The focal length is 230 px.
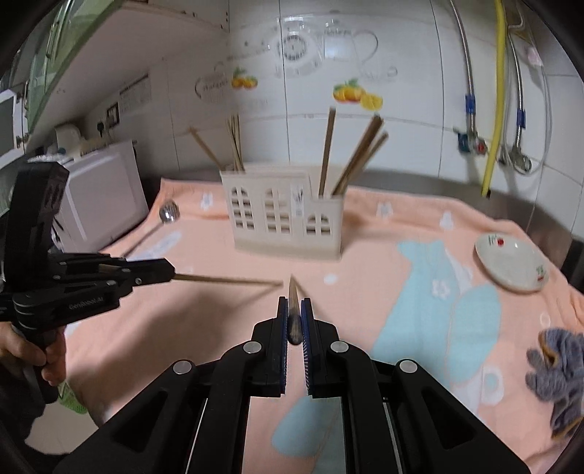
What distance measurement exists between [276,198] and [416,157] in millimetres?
310

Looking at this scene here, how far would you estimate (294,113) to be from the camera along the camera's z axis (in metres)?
0.41

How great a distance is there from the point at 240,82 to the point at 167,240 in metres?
0.39

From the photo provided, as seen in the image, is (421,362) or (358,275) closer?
(421,362)

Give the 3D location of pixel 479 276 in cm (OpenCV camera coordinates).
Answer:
(32.6, 4.9, 28.6)

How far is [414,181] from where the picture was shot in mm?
392

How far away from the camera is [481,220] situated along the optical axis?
34.9 centimetres

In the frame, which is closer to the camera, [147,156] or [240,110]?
[240,110]

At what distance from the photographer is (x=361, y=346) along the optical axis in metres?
0.22

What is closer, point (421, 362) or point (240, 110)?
point (421, 362)

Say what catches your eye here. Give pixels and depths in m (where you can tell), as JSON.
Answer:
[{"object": "grey cloth", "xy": [558, 368]}, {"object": "microwave", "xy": [99, 193]}, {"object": "small white dish", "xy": [511, 262]}, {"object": "beige utensil holder", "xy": [289, 222], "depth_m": 0.339}]

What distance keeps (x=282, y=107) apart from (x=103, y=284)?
45.3cm

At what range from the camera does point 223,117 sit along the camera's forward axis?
0.45 meters

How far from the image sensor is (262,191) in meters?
0.32

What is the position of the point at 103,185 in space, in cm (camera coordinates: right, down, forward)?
(-47.3, -15.8, 40.3)

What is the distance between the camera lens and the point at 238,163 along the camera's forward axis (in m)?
0.36

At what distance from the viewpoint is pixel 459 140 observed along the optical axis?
327 millimetres

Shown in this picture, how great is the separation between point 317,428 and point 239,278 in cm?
24.1
